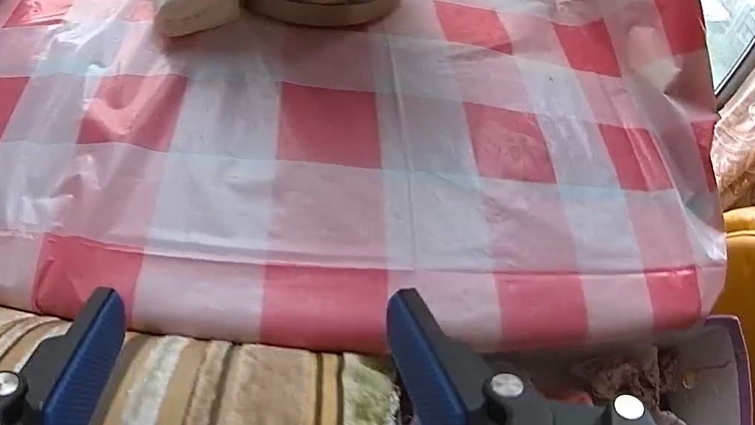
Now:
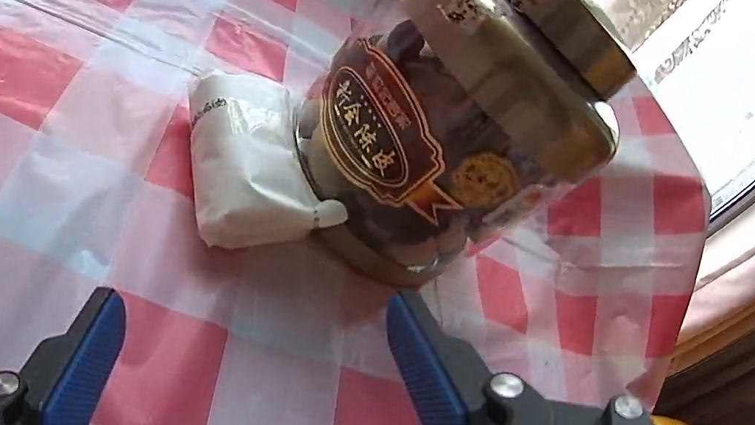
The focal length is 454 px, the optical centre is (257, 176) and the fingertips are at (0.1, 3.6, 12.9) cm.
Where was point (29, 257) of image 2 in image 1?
[60, 77]
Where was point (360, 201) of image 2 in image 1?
out of view
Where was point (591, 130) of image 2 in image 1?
out of view
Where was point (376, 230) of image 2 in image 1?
out of view
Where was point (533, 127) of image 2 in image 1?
out of view
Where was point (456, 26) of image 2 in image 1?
out of view
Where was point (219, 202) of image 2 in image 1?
[159, 3]
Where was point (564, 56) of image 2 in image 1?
out of view
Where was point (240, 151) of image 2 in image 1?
out of view
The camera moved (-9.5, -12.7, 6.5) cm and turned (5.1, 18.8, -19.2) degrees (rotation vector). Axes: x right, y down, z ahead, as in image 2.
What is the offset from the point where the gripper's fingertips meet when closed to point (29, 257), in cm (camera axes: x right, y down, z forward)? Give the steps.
Same point in image 1: (60, 77)
Lens distortion: too large to triangulate
Depth by eye ~ 16.1 cm
Right of the camera ~ -9.0 cm
Down from the camera ~ 3.2 cm
From the fingertips = (right, down, depth) - fingertips = (-9.0, 3.2, 16.1) - (0.1, 3.6, 12.9) = (-9.1, -0.4, 3.2) cm
If I closed now, would that point be between the fingertips? no
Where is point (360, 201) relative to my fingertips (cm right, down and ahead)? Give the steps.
Same point in image 1: out of view, so can't triangulate
Depth by eye ~ 20.6 cm
Right of the camera = (x - centre x) * depth / focal length = (360 - 257) * 20.6 / 454 = 4.7 cm
Down from the camera = (y - centre y) * depth / focal length = (201 - 176) * 20.6 / 454 = 1.1 cm
From the fingertips = (right, down, depth) - fingertips = (4.7, 1.1, 20.6) - (0.1, 3.6, 12.9) = (4.6, -2.5, 7.7) cm
If I closed now, would that point be between the fingertips? no
